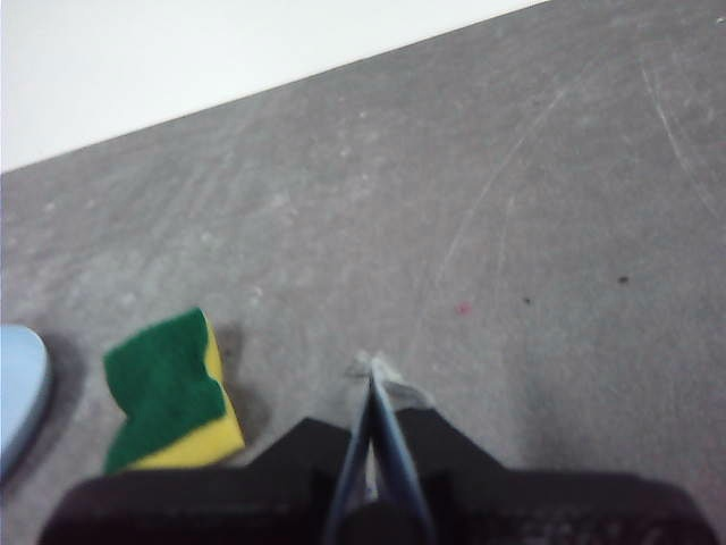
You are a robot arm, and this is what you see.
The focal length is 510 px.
The depth of the plate at (20, 392) minus the depth of point (587, 436) comes out to 135 mm.
From the viewpoint of this photo, the cloth at (174, 392) is 279 mm away.
In camera coordinates, point (123, 242) has a depth of 519 mm.
The camera's distance to point (463, 83) comes out to 560 mm.
Seen from the camera, point (165, 318) lies at a depth of 396 mm.
